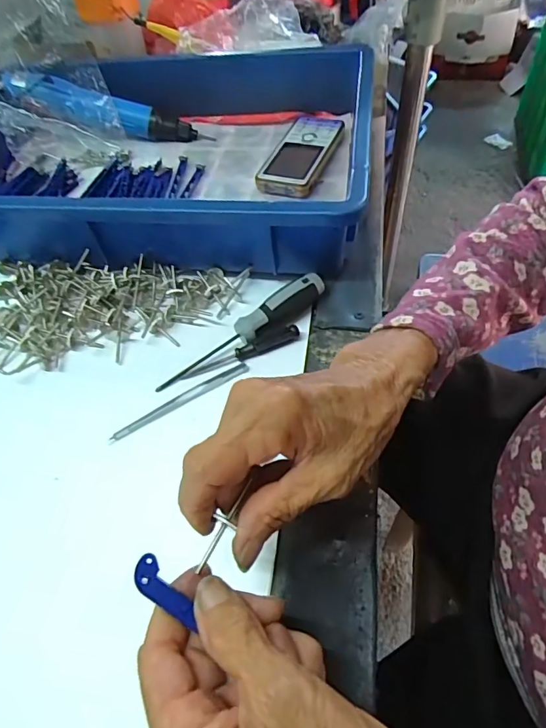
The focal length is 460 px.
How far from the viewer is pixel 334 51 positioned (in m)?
0.496

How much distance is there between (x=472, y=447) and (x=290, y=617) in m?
0.280

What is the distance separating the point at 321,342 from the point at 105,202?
0.196 metres

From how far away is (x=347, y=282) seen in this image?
37.9 centimetres

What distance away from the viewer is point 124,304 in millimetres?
384

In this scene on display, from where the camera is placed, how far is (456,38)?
2.129 m

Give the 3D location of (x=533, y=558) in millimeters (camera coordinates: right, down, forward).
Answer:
(141, 105, 251)

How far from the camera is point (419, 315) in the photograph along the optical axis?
0.250m

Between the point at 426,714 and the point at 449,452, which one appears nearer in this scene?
the point at 426,714

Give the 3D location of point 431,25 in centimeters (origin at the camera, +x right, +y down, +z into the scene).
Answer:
(22.5, -48.2, 65.8)

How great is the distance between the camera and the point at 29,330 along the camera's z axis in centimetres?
37.1

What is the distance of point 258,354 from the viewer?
0.344m

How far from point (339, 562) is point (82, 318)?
0.268 metres

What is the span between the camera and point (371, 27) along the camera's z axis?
0.656m

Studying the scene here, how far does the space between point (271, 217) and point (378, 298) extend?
107 mm

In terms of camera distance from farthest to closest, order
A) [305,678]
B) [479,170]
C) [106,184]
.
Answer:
[479,170], [106,184], [305,678]

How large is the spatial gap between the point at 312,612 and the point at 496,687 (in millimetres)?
220

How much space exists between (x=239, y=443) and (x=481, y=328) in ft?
0.516

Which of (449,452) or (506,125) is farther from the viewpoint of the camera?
(506,125)

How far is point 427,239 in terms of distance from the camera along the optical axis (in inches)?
59.01

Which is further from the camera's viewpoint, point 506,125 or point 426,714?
point 506,125

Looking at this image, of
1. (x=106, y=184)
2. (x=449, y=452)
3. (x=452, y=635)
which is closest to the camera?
(x=452, y=635)

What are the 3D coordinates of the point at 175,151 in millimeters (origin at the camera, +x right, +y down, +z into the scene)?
(-112, -245, 534)
